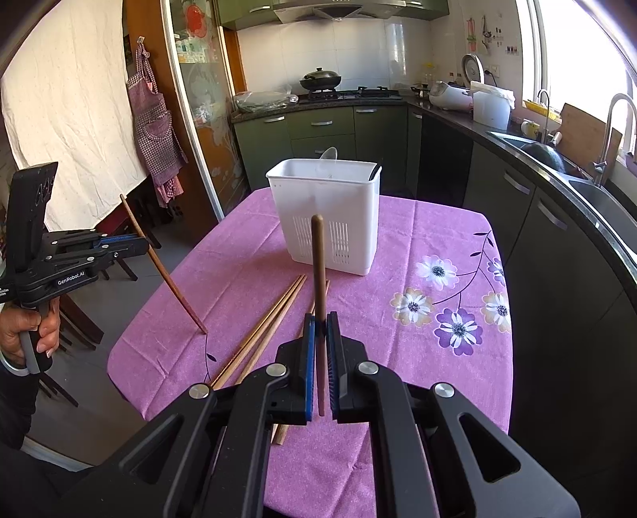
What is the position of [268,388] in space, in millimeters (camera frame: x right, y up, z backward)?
(-16, -41, -72)

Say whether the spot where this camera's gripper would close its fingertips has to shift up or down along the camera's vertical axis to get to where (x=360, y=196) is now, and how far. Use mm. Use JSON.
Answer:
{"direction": "up", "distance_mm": 112}

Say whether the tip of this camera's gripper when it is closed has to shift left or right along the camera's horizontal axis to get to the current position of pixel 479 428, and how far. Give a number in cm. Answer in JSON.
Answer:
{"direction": "right", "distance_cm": 4.7}

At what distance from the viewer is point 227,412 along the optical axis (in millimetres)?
66

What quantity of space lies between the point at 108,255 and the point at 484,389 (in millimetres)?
417

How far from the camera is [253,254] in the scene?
43.6cm

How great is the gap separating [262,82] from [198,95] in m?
0.904

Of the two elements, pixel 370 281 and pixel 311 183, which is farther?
pixel 370 281

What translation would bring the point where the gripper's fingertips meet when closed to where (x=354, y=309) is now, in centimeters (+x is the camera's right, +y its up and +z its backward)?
(5.1, -2.6, -19.9)

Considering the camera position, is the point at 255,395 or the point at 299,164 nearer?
the point at 255,395

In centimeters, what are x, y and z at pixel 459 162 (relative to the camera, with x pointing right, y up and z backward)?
(66.1, 46.4, -92.6)

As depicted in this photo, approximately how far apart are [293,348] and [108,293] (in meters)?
2.214

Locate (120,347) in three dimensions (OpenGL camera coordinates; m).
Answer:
(-0.343, -0.148, -0.307)

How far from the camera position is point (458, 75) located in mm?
1144

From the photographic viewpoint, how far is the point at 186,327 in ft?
1.092

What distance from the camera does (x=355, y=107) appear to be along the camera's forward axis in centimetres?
144.5

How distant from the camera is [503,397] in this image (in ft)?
0.641

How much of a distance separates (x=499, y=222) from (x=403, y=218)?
1.791 feet

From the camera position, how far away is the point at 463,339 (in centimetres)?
26.5

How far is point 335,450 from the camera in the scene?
19.8 cm

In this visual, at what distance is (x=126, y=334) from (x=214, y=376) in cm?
21.7

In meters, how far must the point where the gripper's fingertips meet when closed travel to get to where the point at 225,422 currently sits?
0.073

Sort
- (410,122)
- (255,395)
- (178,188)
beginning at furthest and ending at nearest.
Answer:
(410,122) > (178,188) > (255,395)

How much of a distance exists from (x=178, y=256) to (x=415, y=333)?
184.5cm

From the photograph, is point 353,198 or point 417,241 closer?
point 353,198

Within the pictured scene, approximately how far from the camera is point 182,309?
36.1 centimetres

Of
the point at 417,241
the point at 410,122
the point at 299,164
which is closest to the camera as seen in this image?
the point at 299,164
